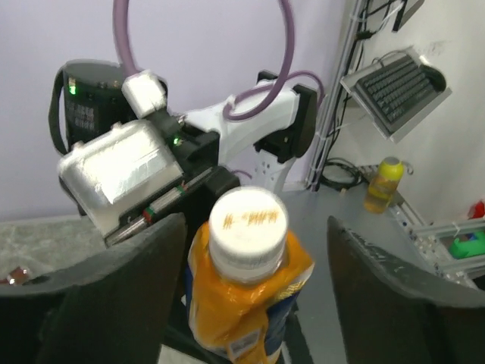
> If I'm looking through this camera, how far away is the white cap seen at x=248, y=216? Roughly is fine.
122 mm
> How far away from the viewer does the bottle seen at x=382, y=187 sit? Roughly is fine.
937 mm
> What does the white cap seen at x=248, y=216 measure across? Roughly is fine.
27 mm
